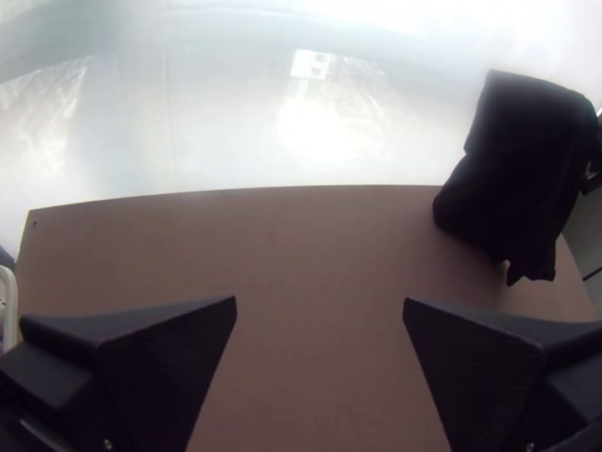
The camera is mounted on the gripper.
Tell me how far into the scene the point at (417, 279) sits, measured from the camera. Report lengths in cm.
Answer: 39 centimeters
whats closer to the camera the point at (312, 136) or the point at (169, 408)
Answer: The point at (169, 408)
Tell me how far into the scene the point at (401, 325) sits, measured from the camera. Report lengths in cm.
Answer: 35 centimeters
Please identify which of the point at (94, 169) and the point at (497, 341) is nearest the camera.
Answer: The point at (497, 341)
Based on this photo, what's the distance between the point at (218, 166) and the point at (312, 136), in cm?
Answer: 19 centimeters
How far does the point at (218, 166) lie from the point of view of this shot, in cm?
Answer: 56 centimeters
